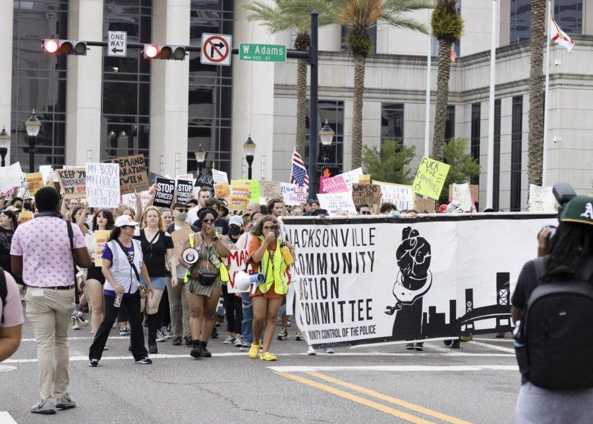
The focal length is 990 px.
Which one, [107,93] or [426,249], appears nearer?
[426,249]

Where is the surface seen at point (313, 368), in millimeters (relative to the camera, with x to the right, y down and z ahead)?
(187, 1734, 11000)

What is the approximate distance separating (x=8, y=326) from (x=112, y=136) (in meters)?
52.6

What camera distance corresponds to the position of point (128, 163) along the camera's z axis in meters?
19.6

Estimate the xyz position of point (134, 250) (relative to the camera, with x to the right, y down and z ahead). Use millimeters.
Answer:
(-1856, 444, 11320)

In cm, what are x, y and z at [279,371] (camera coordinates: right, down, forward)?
(-19, 173, 1074)

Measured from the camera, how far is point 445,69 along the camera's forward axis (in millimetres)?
35719

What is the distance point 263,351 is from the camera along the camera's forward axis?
11.8m

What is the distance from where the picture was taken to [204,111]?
189 ft

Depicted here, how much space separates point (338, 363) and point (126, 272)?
8.73ft

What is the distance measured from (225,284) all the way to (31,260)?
5.97 metres

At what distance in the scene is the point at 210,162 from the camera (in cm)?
5706

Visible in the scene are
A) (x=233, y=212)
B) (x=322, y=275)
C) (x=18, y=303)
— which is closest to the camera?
(x=18, y=303)

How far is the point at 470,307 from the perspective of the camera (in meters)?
13.0

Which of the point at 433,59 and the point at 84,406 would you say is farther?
the point at 433,59

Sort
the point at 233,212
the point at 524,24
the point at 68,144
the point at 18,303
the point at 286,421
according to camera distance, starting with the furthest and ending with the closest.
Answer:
the point at 524,24, the point at 68,144, the point at 233,212, the point at 286,421, the point at 18,303

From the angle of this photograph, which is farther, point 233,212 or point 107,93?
point 107,93

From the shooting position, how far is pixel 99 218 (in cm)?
1405

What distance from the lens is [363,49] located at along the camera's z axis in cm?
3903

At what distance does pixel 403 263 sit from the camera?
12.7 metres

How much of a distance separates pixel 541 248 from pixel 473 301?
8452 millimetres

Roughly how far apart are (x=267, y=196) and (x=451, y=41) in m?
12.1

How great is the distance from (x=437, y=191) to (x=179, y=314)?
915 cm
